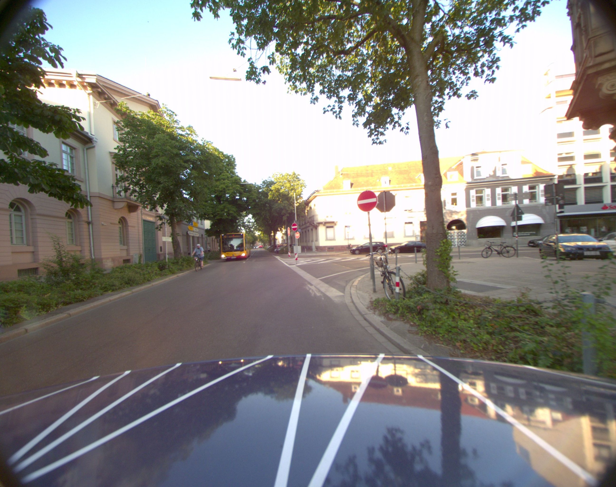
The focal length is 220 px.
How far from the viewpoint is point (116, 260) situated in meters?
16.9

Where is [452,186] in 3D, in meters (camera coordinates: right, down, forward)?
(18.67, -7.74, 28.14)

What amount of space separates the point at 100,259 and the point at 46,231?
3.68 m

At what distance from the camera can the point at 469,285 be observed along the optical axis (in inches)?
247

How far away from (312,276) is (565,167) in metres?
37.2

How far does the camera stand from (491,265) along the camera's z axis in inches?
400

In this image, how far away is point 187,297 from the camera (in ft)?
24.2

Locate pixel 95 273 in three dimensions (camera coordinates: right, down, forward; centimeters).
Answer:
(-1053, 136, 1067)

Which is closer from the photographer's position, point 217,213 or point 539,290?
point 539,290

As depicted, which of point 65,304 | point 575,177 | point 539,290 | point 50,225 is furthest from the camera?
point 575,177

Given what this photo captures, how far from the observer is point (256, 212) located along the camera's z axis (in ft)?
105

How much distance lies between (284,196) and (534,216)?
32602 millimetres

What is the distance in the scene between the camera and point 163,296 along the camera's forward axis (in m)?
7.79

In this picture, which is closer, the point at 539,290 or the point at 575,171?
the point at 539,290

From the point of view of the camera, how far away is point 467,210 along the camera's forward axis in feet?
92.8

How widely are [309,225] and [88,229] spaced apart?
27.6 m

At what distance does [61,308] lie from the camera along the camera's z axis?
6058 mm

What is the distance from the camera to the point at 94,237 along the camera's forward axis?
15.3 metres

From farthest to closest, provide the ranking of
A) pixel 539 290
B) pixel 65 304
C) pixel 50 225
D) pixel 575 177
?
pixel 575 177
pixel 50 225
pixel 65 304
pixel 539 290

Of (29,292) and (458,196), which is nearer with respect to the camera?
(29,292)

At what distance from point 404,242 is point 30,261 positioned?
3332 cm

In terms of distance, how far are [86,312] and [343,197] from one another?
2856cm

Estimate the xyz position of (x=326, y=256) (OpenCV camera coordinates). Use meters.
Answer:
(1.99, 1.22, 24.21)
